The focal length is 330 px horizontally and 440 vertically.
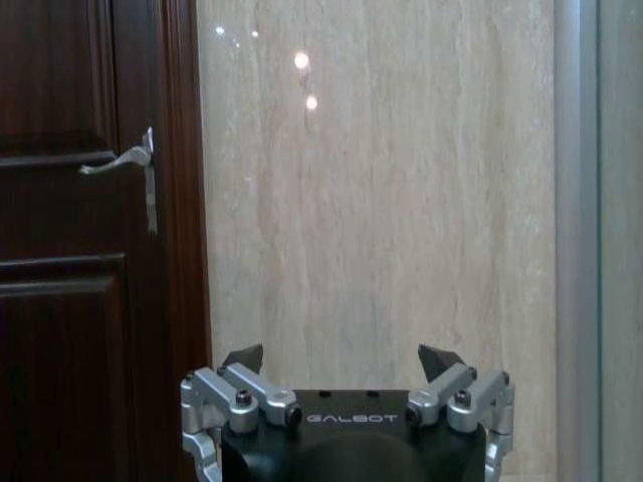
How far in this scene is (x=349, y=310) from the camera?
0.48 metres

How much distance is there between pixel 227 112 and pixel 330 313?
0.27 metres

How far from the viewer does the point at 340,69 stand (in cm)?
47.1

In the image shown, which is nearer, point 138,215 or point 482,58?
point 482,58

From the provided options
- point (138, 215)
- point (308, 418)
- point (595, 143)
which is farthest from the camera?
point (138, 215)

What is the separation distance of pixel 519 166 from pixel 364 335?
29.4cm

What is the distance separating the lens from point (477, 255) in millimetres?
478

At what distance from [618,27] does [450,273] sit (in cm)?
31.5

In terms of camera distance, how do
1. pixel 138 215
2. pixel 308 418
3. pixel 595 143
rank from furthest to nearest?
pixel 138 215
pixel 595 143
pixel 308 418

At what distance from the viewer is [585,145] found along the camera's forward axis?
1.434 feet

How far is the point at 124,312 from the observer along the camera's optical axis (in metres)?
0.59

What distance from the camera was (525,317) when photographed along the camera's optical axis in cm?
48.0

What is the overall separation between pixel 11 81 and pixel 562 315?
3.133 ft

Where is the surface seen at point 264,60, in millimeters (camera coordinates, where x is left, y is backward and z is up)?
(89, -471, 203)

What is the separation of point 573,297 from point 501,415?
39.0 centimetres

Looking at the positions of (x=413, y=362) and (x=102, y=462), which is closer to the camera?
(x=413, y=362)

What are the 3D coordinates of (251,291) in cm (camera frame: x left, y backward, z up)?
(11.1, -48.4, -5.0)

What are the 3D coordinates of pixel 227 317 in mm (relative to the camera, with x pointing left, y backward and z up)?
(147, -486, -80)

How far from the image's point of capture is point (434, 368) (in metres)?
0.18

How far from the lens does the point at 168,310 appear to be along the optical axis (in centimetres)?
47.2

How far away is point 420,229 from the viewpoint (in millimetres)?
478

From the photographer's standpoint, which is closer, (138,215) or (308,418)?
(308,418)

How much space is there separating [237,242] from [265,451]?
1.264ft
